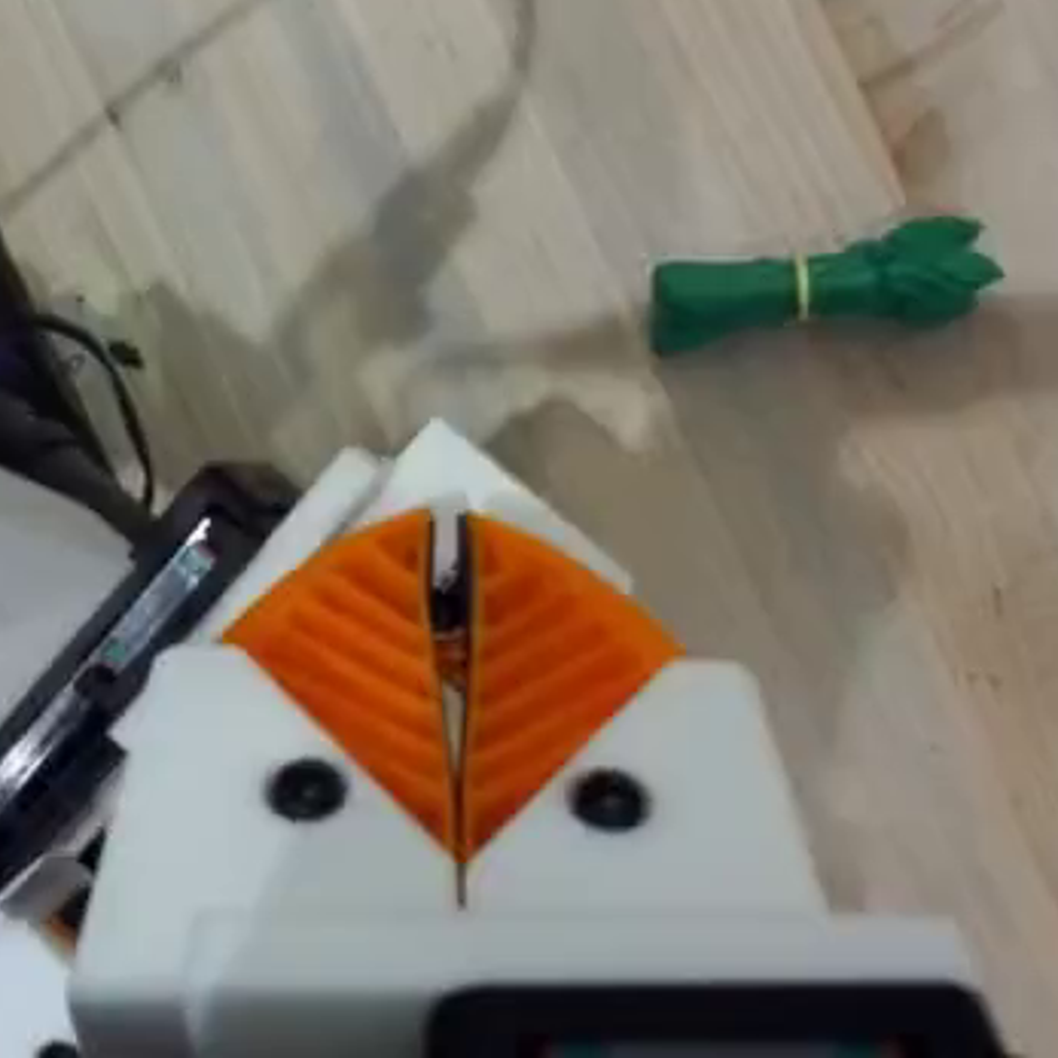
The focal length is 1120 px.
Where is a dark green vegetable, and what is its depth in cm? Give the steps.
Position in the image: (830, 285)
Opposite edges: (646, 303), (994, 263)
Apparent size = √((994 - 646)² + (303 - 263)²) = 350 px
Physical size ≈ 9.9 cm
Distance = focal length × physical size / apparent size = 1120 × 9.9 / 350 = 31.7 cm
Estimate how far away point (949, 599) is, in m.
0.362
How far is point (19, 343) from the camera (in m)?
0.409
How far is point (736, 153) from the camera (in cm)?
35.6
